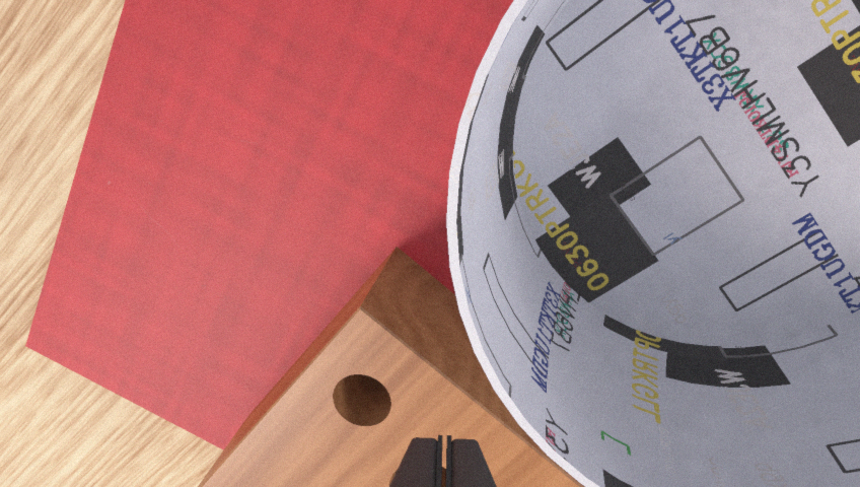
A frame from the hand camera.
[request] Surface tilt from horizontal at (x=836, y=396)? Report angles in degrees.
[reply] Around 83°.
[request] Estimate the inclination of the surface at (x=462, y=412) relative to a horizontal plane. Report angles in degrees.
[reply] Around 0°.
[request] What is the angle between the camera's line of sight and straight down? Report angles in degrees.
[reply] Around 22°.
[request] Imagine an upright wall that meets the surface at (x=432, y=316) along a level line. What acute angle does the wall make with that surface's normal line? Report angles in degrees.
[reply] Around 90°.
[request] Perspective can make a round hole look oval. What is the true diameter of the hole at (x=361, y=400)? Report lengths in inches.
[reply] Around 0.6 in.
